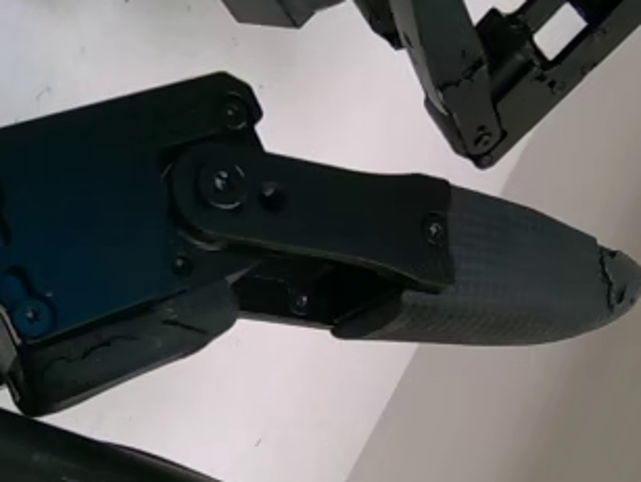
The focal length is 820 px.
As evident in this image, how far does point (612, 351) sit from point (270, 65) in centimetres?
56.1

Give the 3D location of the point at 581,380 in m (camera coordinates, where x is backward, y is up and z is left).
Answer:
(-0.807, -0.138, -0.254)

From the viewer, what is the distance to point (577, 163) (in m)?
0.905

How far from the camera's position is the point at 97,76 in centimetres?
30.6

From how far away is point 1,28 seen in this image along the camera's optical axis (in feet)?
0.871

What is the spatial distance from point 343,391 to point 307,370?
0.264ft

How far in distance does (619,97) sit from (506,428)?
1.302 feet

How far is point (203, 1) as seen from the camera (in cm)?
34.1

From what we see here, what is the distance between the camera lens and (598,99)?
0.927m

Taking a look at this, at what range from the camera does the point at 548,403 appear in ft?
2.613

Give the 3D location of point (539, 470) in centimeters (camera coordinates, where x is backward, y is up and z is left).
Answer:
(-77.1, -21.8, -20.7)

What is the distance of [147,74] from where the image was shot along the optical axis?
329 millimetres

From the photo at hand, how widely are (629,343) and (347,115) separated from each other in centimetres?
48.1

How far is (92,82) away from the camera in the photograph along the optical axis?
30.6cm

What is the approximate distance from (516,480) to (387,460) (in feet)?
0.403

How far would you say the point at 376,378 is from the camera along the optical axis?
0.698 metres

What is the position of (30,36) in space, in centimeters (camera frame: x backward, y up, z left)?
(-27.6, 6.8, 9.7)

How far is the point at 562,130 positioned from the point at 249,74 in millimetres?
600
